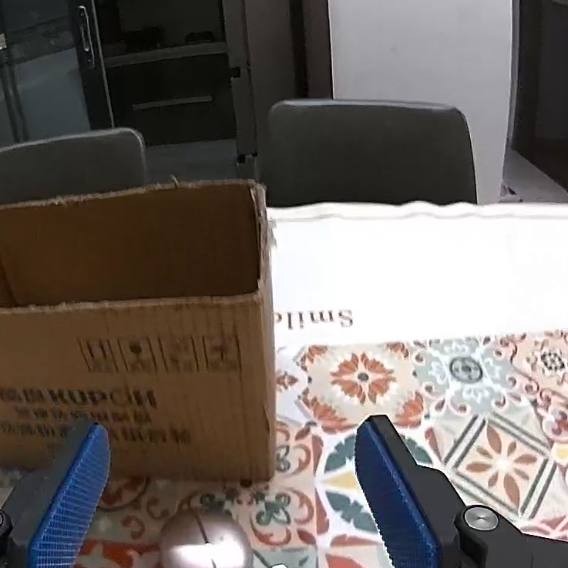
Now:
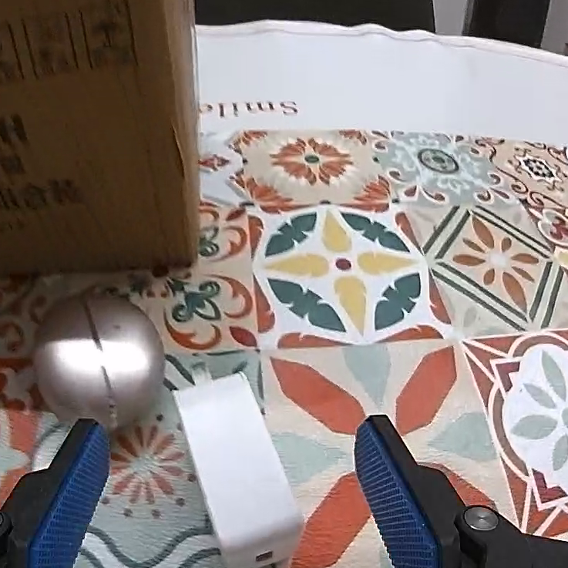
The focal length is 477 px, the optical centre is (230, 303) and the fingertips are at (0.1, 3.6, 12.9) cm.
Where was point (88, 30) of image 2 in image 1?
[207, 349]
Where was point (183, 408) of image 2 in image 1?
out of view
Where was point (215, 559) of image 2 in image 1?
out of view
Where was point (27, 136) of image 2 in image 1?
[156, 403]
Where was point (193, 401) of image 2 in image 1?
out of view
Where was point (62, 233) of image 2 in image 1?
[173, 456]
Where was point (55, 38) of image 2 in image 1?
[182, 351]
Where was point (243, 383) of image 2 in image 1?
out of view
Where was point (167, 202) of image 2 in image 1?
[254, 443]
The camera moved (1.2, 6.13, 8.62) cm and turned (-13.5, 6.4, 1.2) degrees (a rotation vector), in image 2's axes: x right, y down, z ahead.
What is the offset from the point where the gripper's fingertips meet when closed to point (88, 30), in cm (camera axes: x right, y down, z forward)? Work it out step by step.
Match in image 1: (207, 349)
Lens distortion: too large to triangulate
Depth by eye ~ 13.6 cm
Right of the camera ~ -4.8 cm
Down from the camera ~ -9.2 cm
Offset = (right, down, depth) - fingertips = (-4.8, -9.2, 13.6) - (0.1, 3.6, 12.9) = (-4.9, -12.8, 0.7) cm
Between the fingers? no
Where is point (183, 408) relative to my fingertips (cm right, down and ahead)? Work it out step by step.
Match in image 1: out of view, so can't triangulate
Depth by eye ~ 13.3 cm
Right of the camera = (x - centre x) * depth / focal length = (183 - 230) * 13.3 / 477 = -1.3 cm
Down from the camera = (y - centre y) * depth / focal length = (408 - 303) * 13.3 / 477 = 2.9 cm
Offset = (right, down, depth) - fingertips = (-1.3, 2.9, 13.3) - (0.1, 3.6, 12.9) = (-1.4, -0.7, 0.4) cm
Between the fingers? maybe
